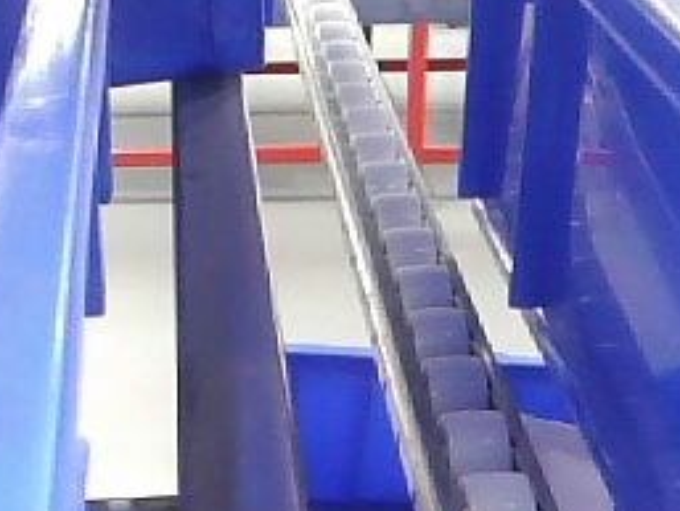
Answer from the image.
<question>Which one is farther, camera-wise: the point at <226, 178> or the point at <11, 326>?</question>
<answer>The point at <226, 178></answer>
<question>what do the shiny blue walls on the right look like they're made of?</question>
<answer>smooth blue plastic</answer>
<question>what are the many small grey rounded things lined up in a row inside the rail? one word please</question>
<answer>rollers</answer>
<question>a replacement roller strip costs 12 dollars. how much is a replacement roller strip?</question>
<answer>12 dollars</answer>
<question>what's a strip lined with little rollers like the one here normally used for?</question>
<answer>it's normally used to let boxes or bins slide along easily.</answer>
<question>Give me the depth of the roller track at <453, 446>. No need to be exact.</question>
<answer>474 mm</answer>
